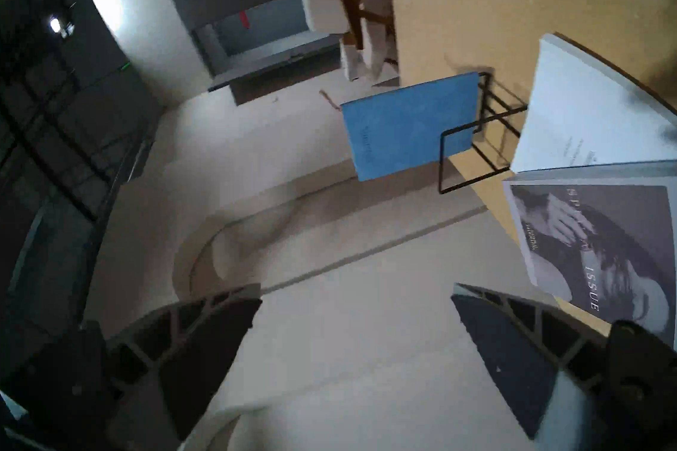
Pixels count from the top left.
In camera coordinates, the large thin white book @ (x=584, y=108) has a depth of 27.3 cm.
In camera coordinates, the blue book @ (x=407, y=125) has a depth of 45.3 cm.
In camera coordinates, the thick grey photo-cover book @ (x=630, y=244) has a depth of 22.3 cm.
